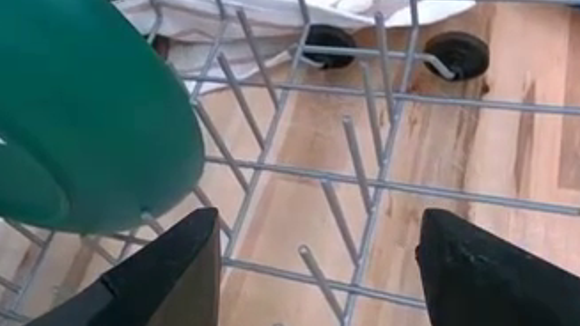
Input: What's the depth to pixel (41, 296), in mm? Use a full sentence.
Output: The estimated depth of pixel (41, 296) from the camera is 396 millimeters.
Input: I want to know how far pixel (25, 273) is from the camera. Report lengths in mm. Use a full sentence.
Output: Pixel (25, 273) is at a depth of 407 millimeters.
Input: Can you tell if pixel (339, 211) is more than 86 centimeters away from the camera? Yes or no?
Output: No
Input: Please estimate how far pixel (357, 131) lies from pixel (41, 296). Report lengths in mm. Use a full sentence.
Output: The vector from pixel (357, 131) to pixel (41, 296) has a length of 251 millimeters.
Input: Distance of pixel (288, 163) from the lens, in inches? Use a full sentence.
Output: Pixel (288, 163) appears at a camera distance of 16.2 inches.
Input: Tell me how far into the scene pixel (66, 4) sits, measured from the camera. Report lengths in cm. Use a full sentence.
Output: The distance between the lens and pixel (66, 4) is 17.3 centimeters.
